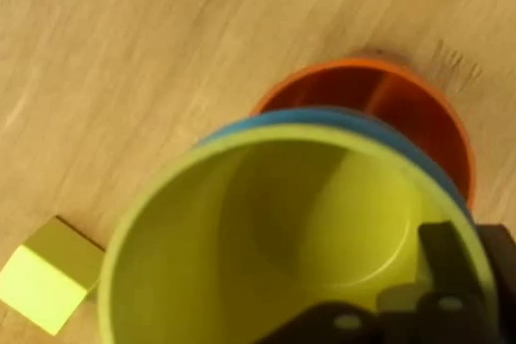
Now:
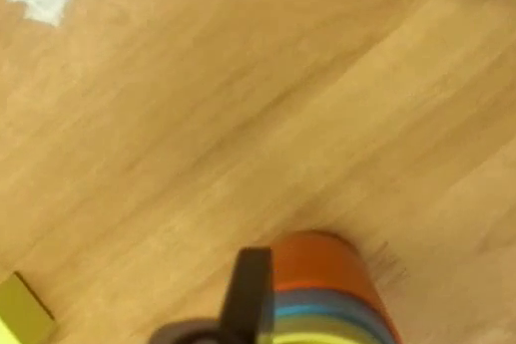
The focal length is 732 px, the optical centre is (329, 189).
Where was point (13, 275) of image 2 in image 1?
[54, 219]
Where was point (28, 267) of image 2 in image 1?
[67, 206]
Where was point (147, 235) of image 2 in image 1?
[174, 127]
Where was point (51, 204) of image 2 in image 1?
[64, 127]
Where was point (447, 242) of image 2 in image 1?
[513, 13]
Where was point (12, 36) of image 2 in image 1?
out of view
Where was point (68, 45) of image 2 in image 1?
out of view
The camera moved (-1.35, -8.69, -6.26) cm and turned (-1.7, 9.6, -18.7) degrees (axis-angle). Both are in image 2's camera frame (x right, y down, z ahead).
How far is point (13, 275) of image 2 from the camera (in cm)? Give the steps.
Same point in image 1: (54, 219)
Lens distortion: small
Without the rotation = (54, 219) rotated by (1.7, -9.6, 18.7) degrees = (-86, 81)
Disparity in y = 81 - 275 = -194 px
Pixels from centre = 81 - 189 = -108 px
Depth = (focal length * move down - pixels from centre * move ahead) / disparity = (732 * (-8.69) - (-108) * (-6.26)) / (-194) = (-6361.08 - 676.08) / (-194) = -7037.16 / (-194) = 36.3 cm
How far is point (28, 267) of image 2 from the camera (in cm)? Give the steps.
Same point in image 1: (67, 206)
Lens distortion: small
Without the rotation = (67, 206) rotated by (1.7, -9.6, 18.7) degrees = (-67, 72)
Disparity in y = 72 - 267 = -195 px
Pixels from centre = 72 - 189 = -117 px
Depth = (focal length * move down - pixels from centre * move ahead) / disparity = (732 * (-8.69) - (-117) * (-6.26)) / (-195) = (-6361.08 - 732.42) / (-195) = -7093.5 / (-195) = 36.4 cm
